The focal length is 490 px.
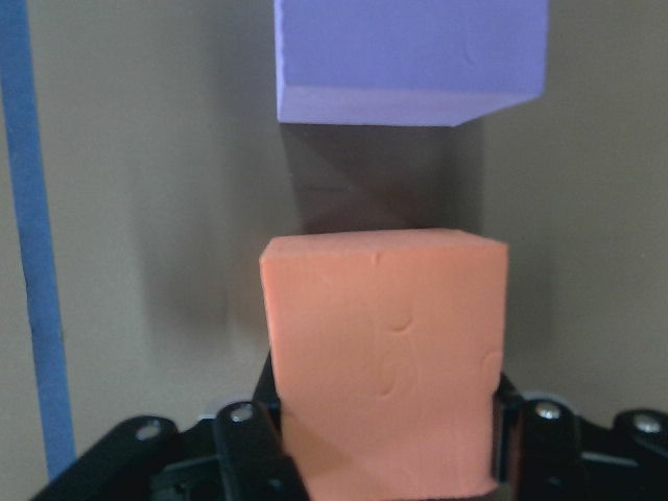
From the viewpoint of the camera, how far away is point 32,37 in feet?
0.52

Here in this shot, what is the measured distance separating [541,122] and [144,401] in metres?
0.18

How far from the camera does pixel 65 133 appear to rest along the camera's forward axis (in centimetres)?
16.4

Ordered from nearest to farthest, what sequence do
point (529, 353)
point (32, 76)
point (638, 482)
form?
point (638, 482)
point (32, 76)
point (529, 353)

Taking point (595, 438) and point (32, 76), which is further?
point (32, 76)

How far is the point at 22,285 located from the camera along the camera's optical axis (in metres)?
0.17

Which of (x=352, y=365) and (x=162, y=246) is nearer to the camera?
(x=352, y=365)

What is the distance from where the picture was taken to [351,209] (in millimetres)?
177

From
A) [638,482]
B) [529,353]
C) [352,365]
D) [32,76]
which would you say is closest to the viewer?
[638,482]

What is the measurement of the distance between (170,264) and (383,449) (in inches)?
3.82

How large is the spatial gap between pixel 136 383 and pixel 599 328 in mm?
178

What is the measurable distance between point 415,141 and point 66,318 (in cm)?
13.9

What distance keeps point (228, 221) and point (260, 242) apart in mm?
13

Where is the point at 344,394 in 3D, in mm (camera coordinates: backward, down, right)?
(-123, 36, 1)

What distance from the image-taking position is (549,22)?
177 mm

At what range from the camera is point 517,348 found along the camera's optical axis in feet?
0.62

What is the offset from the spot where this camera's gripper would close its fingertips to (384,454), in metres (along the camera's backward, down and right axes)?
(0.033, 0.014, -0.001)

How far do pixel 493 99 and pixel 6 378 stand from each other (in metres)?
0.18

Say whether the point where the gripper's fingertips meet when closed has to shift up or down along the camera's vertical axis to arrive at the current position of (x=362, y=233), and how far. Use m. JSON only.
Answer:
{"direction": "up", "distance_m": 0.044}

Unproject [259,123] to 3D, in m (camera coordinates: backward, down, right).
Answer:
(-0.170, -0.044, -0.029)

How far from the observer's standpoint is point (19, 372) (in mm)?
171

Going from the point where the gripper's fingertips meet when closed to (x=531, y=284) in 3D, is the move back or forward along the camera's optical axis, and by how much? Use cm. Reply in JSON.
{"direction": "forward", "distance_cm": 2.9}

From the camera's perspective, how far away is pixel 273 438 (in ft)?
0.32

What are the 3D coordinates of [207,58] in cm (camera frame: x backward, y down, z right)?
(-16.6, -6.5, -4.6)

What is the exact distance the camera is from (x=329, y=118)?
15.9 centimetres

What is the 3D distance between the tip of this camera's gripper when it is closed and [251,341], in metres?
0.05

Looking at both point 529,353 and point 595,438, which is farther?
point 529,353
